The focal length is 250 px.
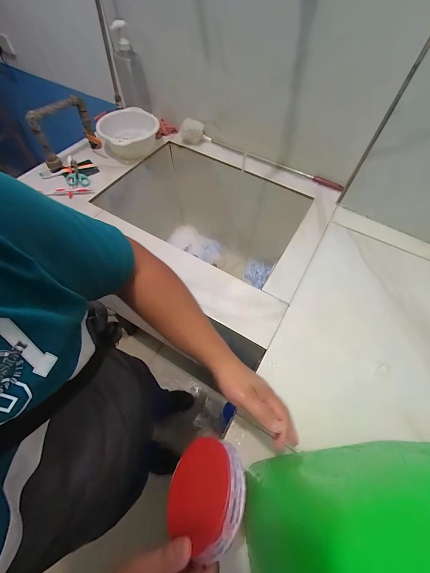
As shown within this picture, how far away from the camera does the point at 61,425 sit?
0.265m

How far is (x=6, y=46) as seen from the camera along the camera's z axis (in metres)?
1.166

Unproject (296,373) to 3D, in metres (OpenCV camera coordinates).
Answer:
(0.198, 0.213, 0.600)

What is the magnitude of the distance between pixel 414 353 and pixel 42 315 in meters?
0.670

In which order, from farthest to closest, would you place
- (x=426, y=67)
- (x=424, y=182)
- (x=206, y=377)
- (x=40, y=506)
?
1. (x=206, y=377)
2. (x=424, y=182)
3. (x=426, y=67)
4. (x=40, y=506)

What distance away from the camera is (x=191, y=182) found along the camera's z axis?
1.003 m

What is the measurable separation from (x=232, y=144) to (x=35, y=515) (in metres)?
1.100

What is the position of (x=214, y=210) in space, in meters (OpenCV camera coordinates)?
(-0.004, -0.351, 1.132)

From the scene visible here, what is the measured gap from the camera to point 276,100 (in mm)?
783

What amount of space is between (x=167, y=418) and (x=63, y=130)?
4.216 ft

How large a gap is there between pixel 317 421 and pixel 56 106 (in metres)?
1.122

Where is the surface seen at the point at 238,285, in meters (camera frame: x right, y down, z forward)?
(0.059, -0.002, 0.608)

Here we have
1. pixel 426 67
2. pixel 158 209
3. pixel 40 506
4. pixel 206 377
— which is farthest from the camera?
pixel 206 377

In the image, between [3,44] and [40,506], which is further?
[3,44]

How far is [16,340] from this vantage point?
20.0 cm

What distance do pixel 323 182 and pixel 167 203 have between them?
2.107ft

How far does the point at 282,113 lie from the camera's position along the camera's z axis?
32.39 inches

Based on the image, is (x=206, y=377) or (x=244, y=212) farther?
(x=206, y=377)

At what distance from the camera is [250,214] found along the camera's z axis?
1134 millimetres

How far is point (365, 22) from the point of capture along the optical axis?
1.886 feet

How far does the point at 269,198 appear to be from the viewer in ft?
3.439

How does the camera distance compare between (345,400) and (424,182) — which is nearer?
(345,400)

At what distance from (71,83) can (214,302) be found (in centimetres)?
131.0
